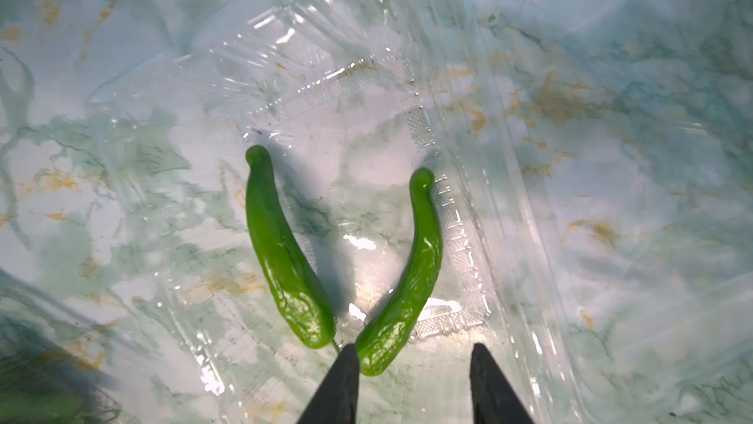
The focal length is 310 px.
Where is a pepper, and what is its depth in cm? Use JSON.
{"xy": [411, 269], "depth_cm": 15.5}
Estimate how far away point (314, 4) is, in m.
0.150
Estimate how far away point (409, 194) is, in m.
0.155
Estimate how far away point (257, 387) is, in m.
0.193
